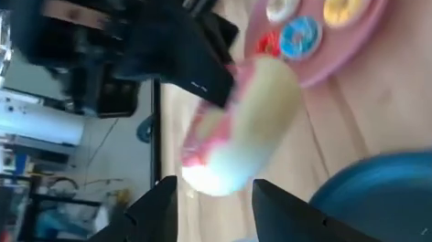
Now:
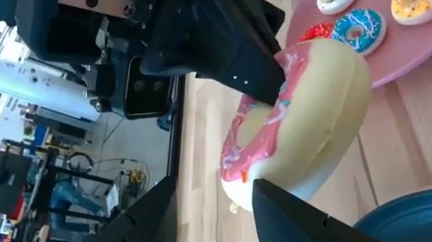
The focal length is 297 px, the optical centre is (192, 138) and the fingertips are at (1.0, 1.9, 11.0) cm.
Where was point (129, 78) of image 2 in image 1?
[101, 82]
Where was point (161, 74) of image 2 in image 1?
[130, 78]
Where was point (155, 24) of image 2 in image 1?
[129, 37]
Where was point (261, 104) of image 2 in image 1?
[215, 106]
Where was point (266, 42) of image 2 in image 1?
[220, 54]
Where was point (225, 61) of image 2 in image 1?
[187, 70]
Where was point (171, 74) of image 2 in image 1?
[138, 78]
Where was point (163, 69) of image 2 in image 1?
[132, 74]
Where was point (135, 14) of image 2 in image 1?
[110, 27]
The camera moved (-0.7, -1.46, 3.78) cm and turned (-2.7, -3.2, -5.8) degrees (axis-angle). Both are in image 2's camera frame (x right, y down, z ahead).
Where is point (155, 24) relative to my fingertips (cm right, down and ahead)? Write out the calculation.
Same point in image 1: (129, 37)
Lens distortion: small
Without the rotation = (129, 37) rotated by (2.7, 3.2, 5.8) degrees = (156, 17)
Parallax in y = 17 - 24 = -7 px, too small to triangulate
Depth by eye ≈ 15.2 cm
Right of the camera = (x - centre x) · depth / focal length = (155 - 192) · 15.2 / 297 = -1.9 cm
Down from the camera = (y - centre y) · depth / focal length = (24 - 138) · 15.2 / 297 = -5.8 cm
Offset = (right, down, depth) - fingertips = (-1.9, -5.8, 15.2) - (1.0, 1.9, 11.0) = (-2.9, -7.7, 4.2) cm
Between the fingers? no
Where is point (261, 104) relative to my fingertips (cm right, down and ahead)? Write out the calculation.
Same point in image 1: (215, 106)
Lens distortion: small
Without the rotation = (215, 106) rotated by (2.7, 3.2, 5.8) degrees = (236, 95)
Parallax in x = 236 - 261 = -25 px
Pixels from centre = 236 - 192 = 44 px
Depth = (focal length · move right - pixels from centre · move ahead) / parallax = (297 · (-0.7) - 44 · 3.78) / (-25) = (-207.9 - 166.32) / (-25) = -374.22 / (-25) = 15.0 cm
Right of the camera = (x - centre x) · depth / focal length = (261 - 192) · 15.0 / 297 = 3.5 cm
Down from the camera = (y - centre y) · depth / focal length = (104 - 138) · 15.0 / 297 = -1.7 cm
Offset = (right, down, depth) - fingertips = (3.5, -1.7, 15.0) - (1.0, 1.9, 11.0) = (2.5, -3.6, 4.0) cm
Between the fingers? no
